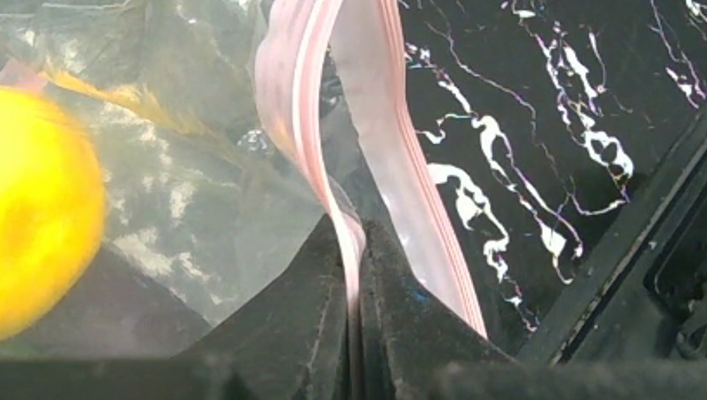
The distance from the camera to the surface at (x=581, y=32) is 487 millimeters.
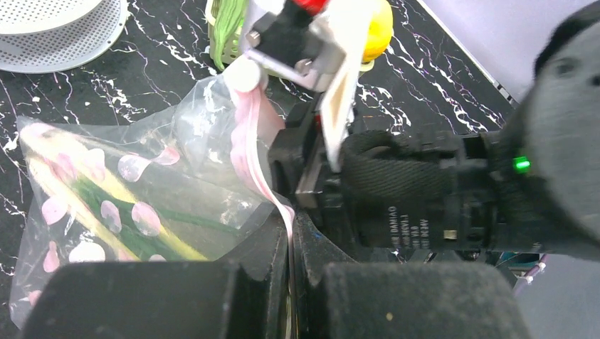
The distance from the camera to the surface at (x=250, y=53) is 110 millimeters.
